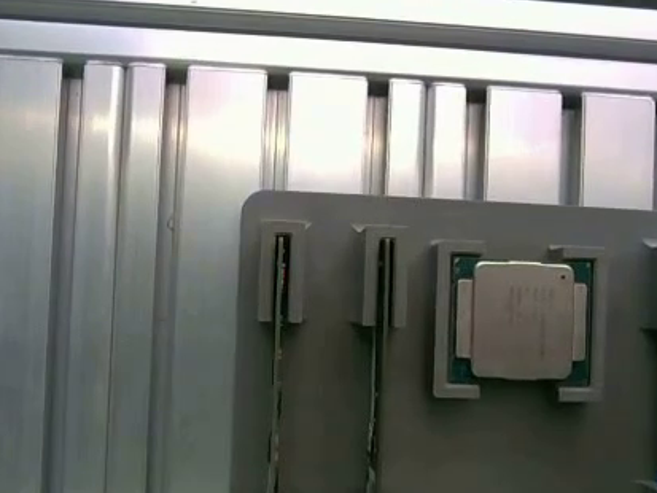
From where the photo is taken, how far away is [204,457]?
0.231 metres

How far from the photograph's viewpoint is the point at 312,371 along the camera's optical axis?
0.234 meters

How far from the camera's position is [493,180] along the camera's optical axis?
0.253 meters

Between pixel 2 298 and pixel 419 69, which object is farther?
pixel 419 69

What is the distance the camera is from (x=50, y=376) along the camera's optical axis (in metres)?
0.231

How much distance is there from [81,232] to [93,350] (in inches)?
1.76

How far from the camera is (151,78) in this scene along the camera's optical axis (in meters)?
0.245

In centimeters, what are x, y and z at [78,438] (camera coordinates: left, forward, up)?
(9.4, 22.9, -7.2)

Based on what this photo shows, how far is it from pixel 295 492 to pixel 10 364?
117 millimetres

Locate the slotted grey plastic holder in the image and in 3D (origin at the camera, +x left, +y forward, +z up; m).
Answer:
[326,434], at (0.001, 0.231, -0.071)

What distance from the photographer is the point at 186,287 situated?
0.778 ft

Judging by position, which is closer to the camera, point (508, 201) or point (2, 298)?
point (2, 298)

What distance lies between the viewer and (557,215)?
0.813 ft

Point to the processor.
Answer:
(524, 318)

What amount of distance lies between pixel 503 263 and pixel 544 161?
0.053m

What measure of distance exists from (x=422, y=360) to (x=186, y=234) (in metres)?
0.102

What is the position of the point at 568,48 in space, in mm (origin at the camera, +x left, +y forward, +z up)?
(-100, 265, 82)

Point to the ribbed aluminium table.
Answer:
(5, 301)

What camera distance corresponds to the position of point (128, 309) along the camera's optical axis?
235mm
